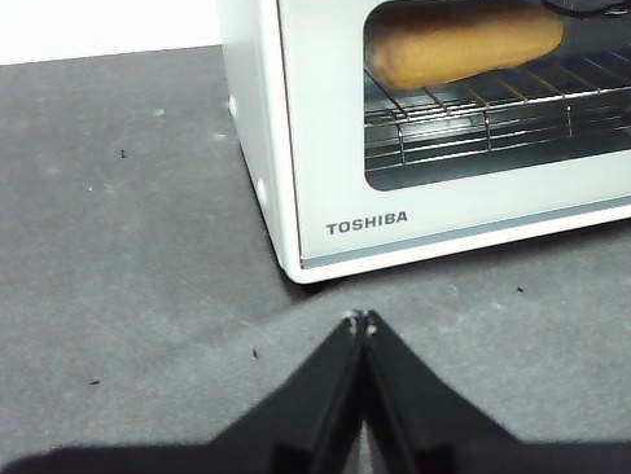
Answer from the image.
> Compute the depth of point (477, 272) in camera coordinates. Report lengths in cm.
33.3 cm
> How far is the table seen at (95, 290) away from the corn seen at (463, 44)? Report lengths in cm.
23.6 cm
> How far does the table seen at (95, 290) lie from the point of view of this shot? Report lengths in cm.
33.9 cm
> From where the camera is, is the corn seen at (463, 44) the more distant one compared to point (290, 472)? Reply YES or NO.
YES
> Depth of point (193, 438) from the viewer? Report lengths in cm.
25.8 cm
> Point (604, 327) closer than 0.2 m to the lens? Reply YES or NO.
NO
